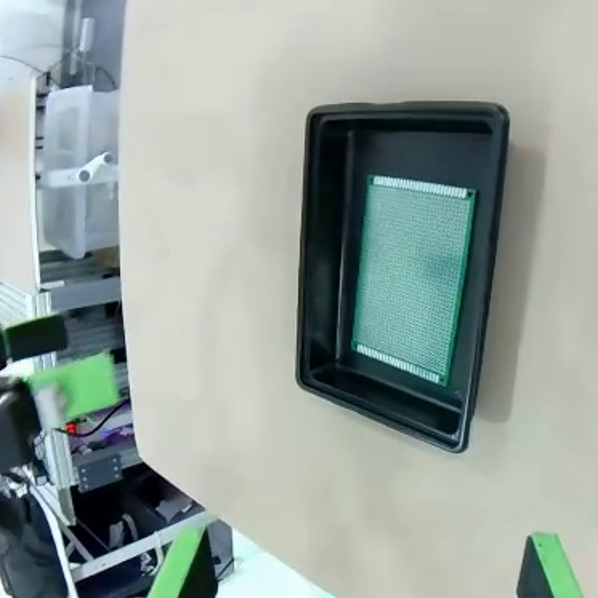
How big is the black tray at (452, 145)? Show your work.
Physical span ≈ 19.0 cm
Opposite edges: (392, 425), (408, 103)
Span in pixels = √((408 - 392)² + (425 - 103)²) = 322 px
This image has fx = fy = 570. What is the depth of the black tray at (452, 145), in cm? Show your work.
Depth = focal length × physical span / span in pixels = 570 × 19.0 / 322 = 33.6 cm
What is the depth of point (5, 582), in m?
1.541
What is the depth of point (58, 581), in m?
1.577
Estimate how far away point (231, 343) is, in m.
0.497
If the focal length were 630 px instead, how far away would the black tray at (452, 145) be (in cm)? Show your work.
Depth = focal length × physical span / span in pixels = 630 × 19.0 / 322 = 37.2 cm
